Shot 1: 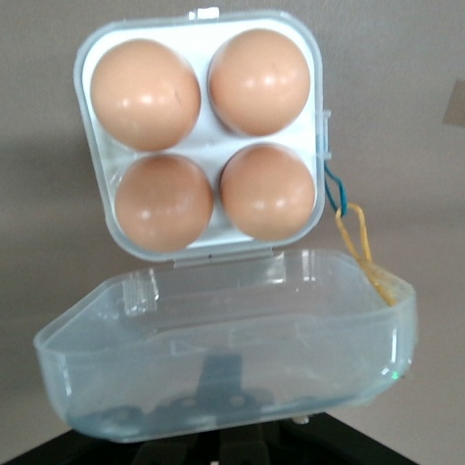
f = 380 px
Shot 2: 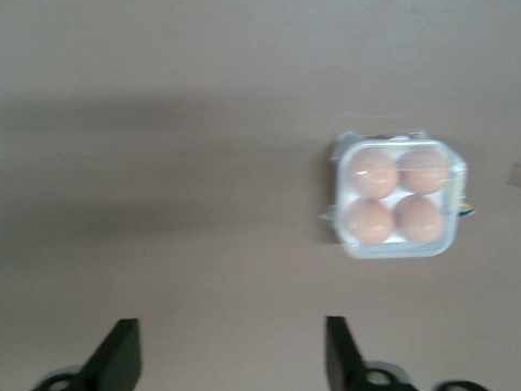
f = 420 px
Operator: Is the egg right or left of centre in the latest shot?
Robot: right
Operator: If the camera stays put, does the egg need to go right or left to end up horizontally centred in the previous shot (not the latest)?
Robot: right
